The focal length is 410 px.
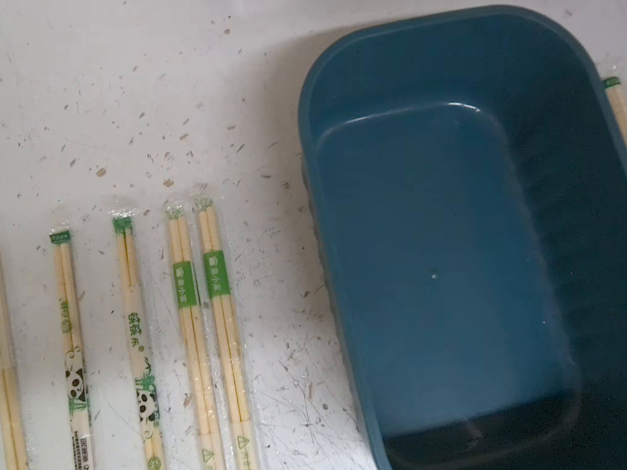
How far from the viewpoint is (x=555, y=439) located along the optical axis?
0.850ft

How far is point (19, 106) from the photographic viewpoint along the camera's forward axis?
10.25 inches

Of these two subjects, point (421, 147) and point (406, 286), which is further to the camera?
point (421, 147)

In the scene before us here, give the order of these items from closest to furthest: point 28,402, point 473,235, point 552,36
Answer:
1. point 28,402
2. point 552,36
3. point 473,235

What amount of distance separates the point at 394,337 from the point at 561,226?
0.116 meters

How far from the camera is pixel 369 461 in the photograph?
0.791 ft

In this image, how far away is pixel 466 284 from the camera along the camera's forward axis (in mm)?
279

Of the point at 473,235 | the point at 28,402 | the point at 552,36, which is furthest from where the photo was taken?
the point at 473,235

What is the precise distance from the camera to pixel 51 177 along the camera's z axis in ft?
0.825

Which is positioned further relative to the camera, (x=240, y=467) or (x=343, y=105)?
(x=343, y=105)

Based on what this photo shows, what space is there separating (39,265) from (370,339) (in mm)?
213

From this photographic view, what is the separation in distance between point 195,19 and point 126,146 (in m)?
0.102

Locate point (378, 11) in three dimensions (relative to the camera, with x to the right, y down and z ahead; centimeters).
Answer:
(4.3, -14.7, 32.5)

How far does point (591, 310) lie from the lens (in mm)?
264

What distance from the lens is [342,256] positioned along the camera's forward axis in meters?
0.268

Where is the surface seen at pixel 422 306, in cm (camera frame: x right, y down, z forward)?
(6.7, 4.4, 27.1)

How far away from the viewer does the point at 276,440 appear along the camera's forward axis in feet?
0.773

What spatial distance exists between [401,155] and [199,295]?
16.0cm

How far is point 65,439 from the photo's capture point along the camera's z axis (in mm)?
212

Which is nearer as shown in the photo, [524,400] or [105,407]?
[105,407]

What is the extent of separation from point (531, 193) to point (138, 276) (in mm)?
255

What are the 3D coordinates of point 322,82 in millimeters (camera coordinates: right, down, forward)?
(3, -76, 237)

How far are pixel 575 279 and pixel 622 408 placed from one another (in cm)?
7.0
